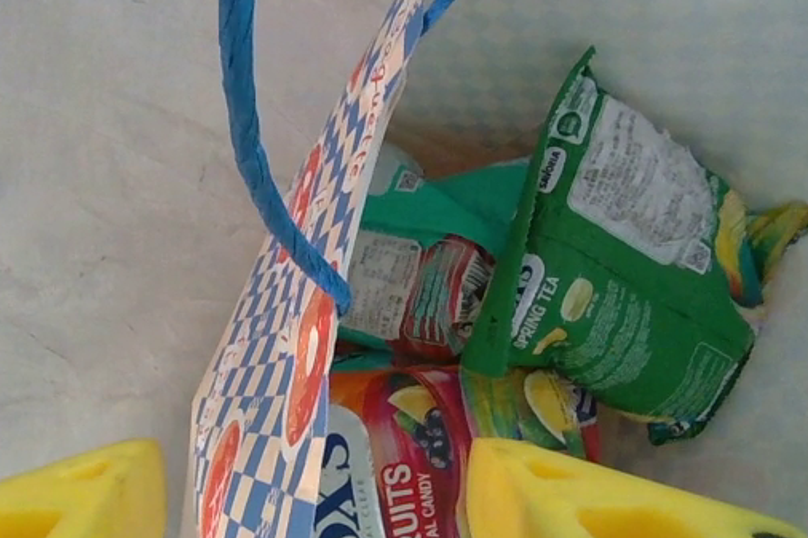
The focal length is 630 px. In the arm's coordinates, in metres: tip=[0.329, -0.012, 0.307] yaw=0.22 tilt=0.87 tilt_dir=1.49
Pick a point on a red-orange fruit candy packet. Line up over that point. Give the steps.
Red-orange fruit candy packet: at (409, 505)
Spot straight below the gripper: (144, 475)
Gap right in the image ≈ 0.093 m
Gap up in the image ≈ -0.013 m
Image right, in the arm's axes = (cos(yaw), sin(yaw)) = (cos(0.22), sin(0.22)) = (0.976, 0.218)
Image up, in the arm's axes = (-sin(yaw), cos(yaw)) = (-0.218, 0.976)
Move = gap right · image right + gap up · image up = 0.093 · (0.976, 0.218) + (-0.013) · (-0.218, 0.976) = (0.094, 0.008) m
New position = tip + move = (0.329, -0.012) + (0.094, 0.008) = (0.423, -0.004) m
Length of the move = √(0.094² + 0.008²) = 0.094 m
Lined up before the move (within 0.02 m)? 0.094 ≥ 0.02, so no
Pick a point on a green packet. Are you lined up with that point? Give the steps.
Green packet: at (625, 281)
Spot straight below the gripper: (144, 475)
Gap right in the image ≈ 0.169 m
Gap up in the image ≈ 0.072 m
Image right, in the arm's axes = (cos(yaw), sin(yaw)) = (cos(0.22), sin(0.22)) = (0.976, 0.218)
Image up, in the arm's axes = (-sin(yaw), cos(yaw)) = (-0.218, 0.976)
Move = gap right · image right + gap up · image up = 0.169 · (0.976, 0.218) + 0.072 · (-0.218, 0.976) = (0.149, 0.107) m
New position = tip + move = (0.329, -0.012) + (0.149, 0.107) = (0.478, 0.095) m
Length of the move = √(0.149² + 0.107²) = 0.183 m
Lined up (within 0.02 m)? 0.183 ≥ 0.02, so no
